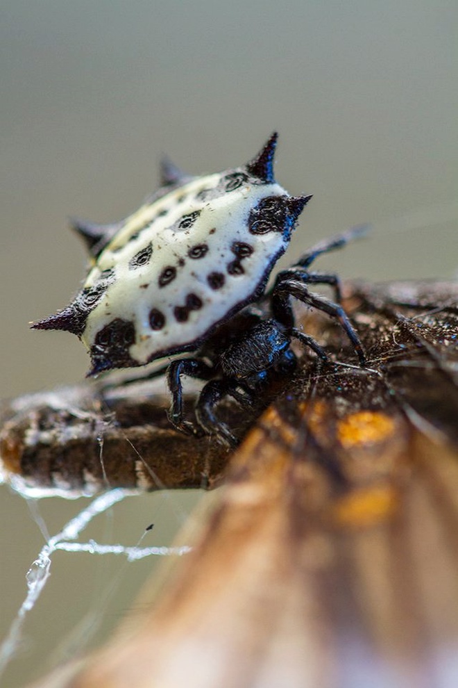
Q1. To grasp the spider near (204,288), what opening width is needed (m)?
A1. About 0.010 m

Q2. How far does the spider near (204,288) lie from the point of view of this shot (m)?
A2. About 0.032 m

